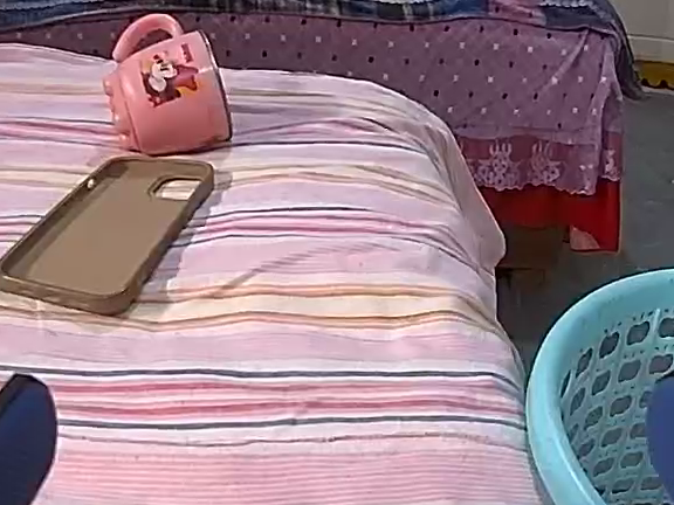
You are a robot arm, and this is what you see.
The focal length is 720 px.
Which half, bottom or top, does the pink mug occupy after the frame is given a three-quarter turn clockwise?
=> bottom
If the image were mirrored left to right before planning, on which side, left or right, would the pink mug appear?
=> right
